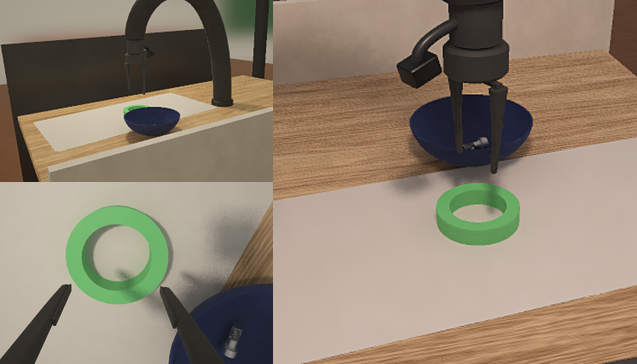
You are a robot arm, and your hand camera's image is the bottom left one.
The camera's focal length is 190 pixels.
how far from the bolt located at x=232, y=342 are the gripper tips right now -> approx. 19.1 cm
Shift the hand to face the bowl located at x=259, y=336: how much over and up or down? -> right by 18.5 cm / down by 11.4 cm
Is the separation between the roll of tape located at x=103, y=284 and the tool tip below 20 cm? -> yes
